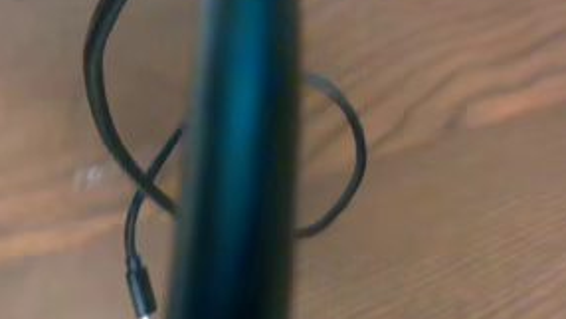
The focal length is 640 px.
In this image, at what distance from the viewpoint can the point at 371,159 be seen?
46.2 cm

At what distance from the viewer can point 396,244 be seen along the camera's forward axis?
44.3cm

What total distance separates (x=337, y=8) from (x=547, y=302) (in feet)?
0.81

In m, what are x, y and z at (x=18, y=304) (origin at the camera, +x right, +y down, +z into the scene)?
(-0.163, 0.089, 0.372)

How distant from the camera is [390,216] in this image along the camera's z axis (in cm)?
44.9

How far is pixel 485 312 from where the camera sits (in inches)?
17.28

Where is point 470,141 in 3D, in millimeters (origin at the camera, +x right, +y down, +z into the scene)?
(125, -11, 483)

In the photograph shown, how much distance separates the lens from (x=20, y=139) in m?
0.41

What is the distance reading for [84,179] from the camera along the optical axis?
41.1 cm

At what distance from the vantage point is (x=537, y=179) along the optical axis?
48.3 cm

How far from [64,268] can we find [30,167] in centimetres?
7.3

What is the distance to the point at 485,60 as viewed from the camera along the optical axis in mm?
510

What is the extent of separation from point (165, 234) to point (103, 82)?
0.12 metres

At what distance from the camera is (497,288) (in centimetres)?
44.7

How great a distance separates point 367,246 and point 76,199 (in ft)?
0.63

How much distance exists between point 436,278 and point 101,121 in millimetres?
244

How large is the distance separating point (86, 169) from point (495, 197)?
0.28 metres

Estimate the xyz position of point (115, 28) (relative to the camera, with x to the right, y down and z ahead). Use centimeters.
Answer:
(-12.0, -9.4, 45.8)
